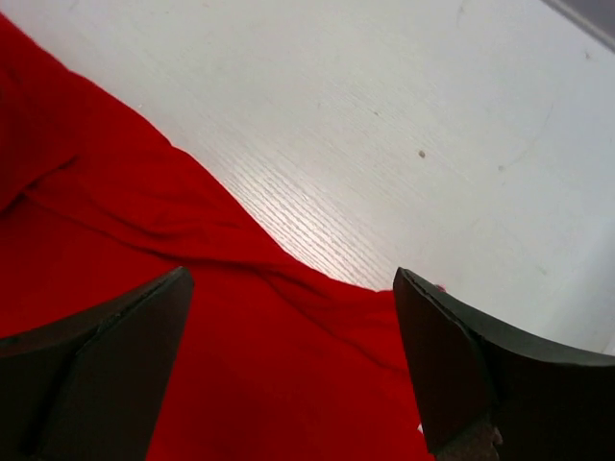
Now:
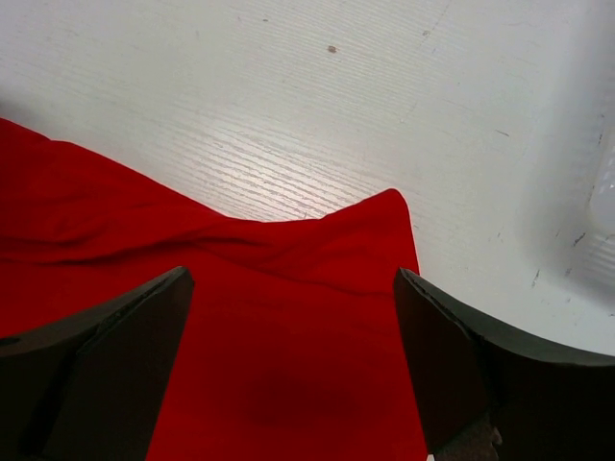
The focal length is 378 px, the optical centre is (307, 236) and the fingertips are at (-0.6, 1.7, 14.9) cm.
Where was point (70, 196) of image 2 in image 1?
[172, 196]
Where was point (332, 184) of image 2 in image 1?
[388, 264]
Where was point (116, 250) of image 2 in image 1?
[195, 255]
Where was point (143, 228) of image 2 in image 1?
[223, 243]
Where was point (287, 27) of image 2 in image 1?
[392, 124]
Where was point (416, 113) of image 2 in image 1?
[475, 229]
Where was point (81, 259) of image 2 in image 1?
[162, 252]
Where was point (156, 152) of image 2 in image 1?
[252, 184]
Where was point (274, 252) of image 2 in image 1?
[323, 303]
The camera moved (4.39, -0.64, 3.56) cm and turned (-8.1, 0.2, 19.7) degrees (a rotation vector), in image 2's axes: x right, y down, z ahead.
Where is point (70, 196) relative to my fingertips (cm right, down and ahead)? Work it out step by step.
In image 1: (172, 196)
Lens distortion: small
Corrected for the turn = (172, 196) rotated by (8.1, -0.2, -19.7) degrees = (153, 191)
Disparity in x = 153 - 70 = 83 px
Pixels from centre = 153 - 307 = -154 px
Depth = (focal length * move right - pixels from centre * move ahead) / disparity = (378 * 4.39 - (-154) * 3.56) / 83 = (1659.42 - (-548.24)) / 83 = 2207.66 / 83 = 26.6 cm
Right of the camera ~ -16.9 cm
Down from the camera ~ -2.8 cm
Offset = (right, down, depth) - fingertips = (-16.9, -2.8, 26.6) - (-0.6, 1.7, 14.9) = (-16.3, -4.5, 11.7) cm
Between the fingers? no
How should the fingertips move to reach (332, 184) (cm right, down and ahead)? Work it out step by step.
In image 1: (388, 264)
Lens distortion: small
Corrected for the turn = (388, 264) rotated by (8.1, -0.2, -19.7) degrees = (383, 183)
Disparity in x = 383 - 332 = 51 px
Pixels from centre = 383 - 307 = 76 px
Depth = (focal length * move right - pixels from centre * move ahead) / disparity = (378 * 4.39 - 76 * 3.56) / 51 = (1659.42 - 270.56) / 51 = 1388.86 / 51 = 27.2 cm
Right of the camera = (x - centre x) * depth / focal length = (332 - 307) * 27.2 / 378 = 1.8 cm
Down from the camera = (y - centre y) * depth / focal length = (184 - 236) * 27.2 / 378 = -3.7 cm
Offset = (right, down, depth) - fingertips = (1.8, -3.7, 27.2) - (-0.6, 1.7, 14.9) = (2.4, -5.4, 12.3) cm
Between the fingers? no
